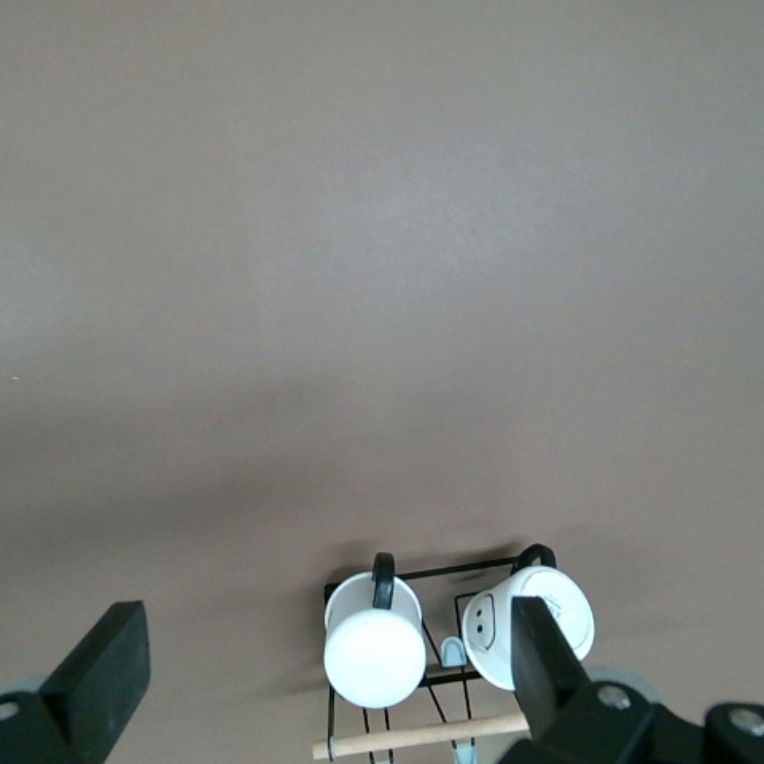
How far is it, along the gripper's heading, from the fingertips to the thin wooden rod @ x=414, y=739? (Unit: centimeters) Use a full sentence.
The fingertips would come level with the thin wooden rod @ x=414, y=739 after a forward move of 31.8 centimeters.
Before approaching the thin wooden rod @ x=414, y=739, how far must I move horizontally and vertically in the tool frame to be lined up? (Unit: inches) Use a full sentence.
To center the thin wooden rod @ x=414, y=739 on the tool axis, the gripper moves 2.0 inches to the right and 10.9 inches down.
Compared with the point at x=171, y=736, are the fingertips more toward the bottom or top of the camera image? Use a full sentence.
The fingertips are closer to the top edge than the point at x=171, y=736.
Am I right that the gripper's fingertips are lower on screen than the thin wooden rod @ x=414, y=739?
No.
